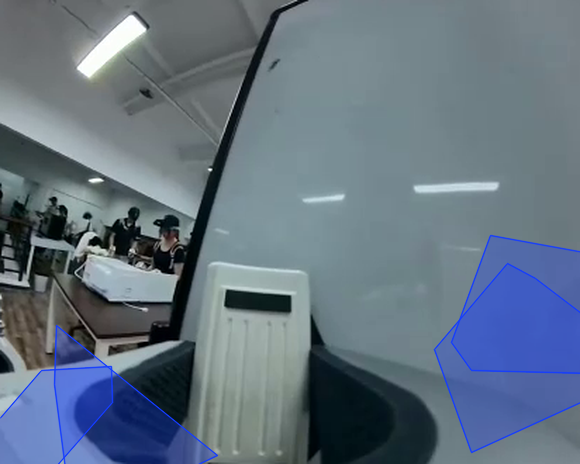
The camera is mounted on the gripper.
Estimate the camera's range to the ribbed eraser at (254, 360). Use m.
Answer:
0.081
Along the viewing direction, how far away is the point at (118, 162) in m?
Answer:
3.277
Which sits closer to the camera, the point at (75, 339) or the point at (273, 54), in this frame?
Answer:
point at (273, 54)
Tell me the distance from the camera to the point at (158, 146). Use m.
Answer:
3.967
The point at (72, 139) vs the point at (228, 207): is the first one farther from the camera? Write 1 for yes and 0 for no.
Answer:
1
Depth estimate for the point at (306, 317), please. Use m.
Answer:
0.097
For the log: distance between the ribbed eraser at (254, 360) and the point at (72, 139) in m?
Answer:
4.612
